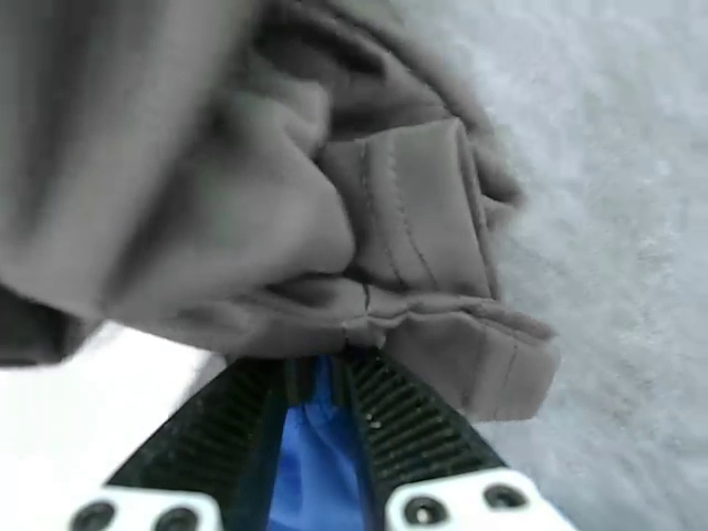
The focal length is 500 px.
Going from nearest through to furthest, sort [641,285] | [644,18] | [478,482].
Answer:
[478,482]
[644,18]
[641,285]

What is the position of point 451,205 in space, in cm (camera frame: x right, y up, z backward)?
(2.3, 1.1, -10.4)

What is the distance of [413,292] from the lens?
0.370 feet

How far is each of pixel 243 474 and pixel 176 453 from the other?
0.01 metres

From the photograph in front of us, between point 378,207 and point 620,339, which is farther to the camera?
point 620,339

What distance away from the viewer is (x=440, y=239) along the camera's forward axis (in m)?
0.11

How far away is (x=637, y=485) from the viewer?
150mm

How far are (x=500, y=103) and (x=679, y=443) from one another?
0.11 meters

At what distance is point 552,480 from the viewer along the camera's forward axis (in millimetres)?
148

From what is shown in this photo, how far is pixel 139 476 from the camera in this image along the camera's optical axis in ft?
0.26

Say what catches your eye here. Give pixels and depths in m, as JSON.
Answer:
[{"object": "grey-brown garment", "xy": [365, 221], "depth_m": 0.107}]

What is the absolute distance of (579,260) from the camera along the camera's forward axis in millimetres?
120

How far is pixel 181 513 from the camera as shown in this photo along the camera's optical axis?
0.232 ft

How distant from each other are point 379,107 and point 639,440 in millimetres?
119

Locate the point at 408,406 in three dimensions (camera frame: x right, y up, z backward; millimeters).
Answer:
(13, -28, -96)

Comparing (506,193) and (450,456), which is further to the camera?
(506,193)

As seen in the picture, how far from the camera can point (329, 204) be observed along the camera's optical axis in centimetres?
9.7

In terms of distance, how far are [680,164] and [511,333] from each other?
0.172 feet
